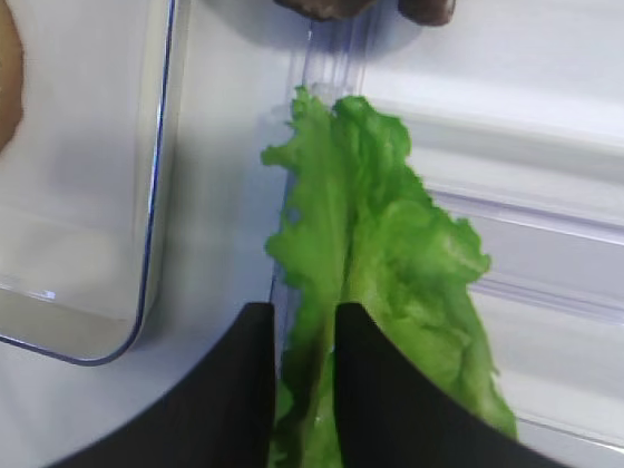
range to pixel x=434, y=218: 4 inches
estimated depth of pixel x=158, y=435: 3 inches
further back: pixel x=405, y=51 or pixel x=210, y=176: pixel x=210, y=176
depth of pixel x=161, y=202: 9 inches
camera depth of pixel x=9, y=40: 9 inches
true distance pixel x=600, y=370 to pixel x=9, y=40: 10 inches
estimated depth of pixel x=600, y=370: 8 inches
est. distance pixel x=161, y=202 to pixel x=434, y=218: 6 inches
